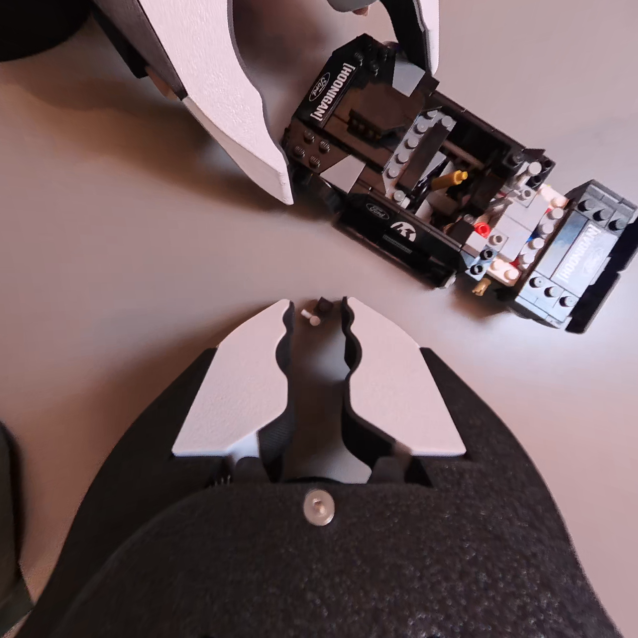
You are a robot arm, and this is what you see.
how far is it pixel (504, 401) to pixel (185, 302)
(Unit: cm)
18.5 cm.

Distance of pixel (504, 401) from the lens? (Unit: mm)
147 mm.

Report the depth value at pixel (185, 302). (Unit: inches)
5.9 in.

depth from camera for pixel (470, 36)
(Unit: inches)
5.8 in.

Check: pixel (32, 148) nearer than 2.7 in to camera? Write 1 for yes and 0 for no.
0

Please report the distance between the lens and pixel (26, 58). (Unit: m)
0.148 m.

